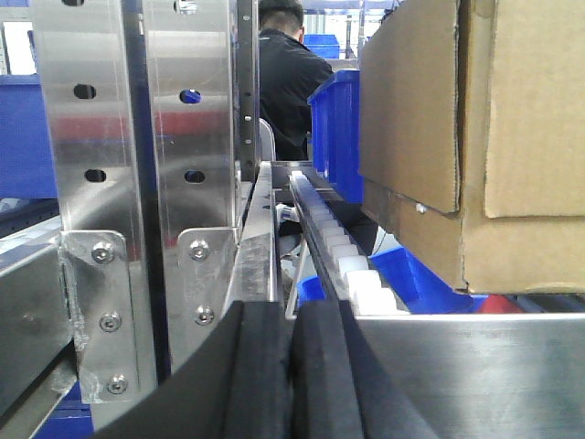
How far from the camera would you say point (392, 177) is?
39.0 cm

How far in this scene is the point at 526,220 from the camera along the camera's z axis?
0.833 feet

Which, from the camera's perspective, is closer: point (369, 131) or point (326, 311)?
point (326, 311)

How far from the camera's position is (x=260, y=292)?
0.23 meters

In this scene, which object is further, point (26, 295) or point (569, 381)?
point (26, 295)

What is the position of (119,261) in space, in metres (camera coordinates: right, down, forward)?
(-0.101, 0.039, 0.285)

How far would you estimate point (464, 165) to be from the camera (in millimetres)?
254

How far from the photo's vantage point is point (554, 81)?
236 millimetres

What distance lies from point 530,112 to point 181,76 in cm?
19.4

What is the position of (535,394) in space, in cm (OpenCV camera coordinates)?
(11.1, 8.5, 19.7)

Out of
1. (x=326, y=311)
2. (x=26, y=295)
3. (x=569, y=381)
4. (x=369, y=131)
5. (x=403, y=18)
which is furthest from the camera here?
(x=369, y=131)

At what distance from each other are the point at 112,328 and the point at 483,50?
0.28 meters

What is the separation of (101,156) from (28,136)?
1.657 feet

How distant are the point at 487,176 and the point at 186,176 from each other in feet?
0.57

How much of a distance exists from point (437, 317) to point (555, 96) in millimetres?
140

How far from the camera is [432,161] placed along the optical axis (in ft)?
0.94

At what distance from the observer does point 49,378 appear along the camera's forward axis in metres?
0.29

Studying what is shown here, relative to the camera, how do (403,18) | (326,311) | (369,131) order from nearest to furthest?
(326,311), (403,18), (369,131)

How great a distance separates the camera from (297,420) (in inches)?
2.85

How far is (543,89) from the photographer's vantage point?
23.6 cm

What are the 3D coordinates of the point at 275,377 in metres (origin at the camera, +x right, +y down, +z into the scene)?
(-0.001, 0.030, 0.077)

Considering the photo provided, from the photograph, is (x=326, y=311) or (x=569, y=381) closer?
(x=326, y=311)

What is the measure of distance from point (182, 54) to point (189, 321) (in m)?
0.17
